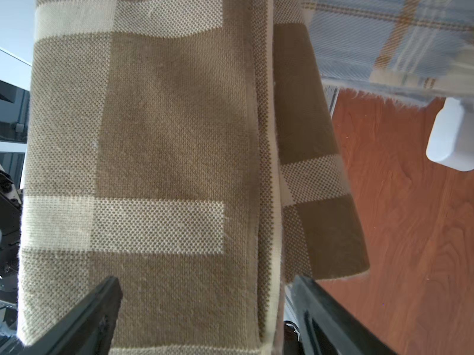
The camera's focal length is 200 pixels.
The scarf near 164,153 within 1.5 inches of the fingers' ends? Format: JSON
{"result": false}
